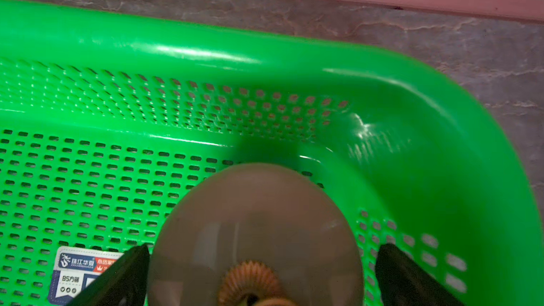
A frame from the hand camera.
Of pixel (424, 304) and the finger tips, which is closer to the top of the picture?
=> The finger tips
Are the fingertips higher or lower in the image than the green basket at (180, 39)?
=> Lower
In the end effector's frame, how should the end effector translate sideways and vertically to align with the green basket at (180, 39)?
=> 3.0 cm left and 7.4 cm up
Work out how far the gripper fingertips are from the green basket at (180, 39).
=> Around 8.5 cm
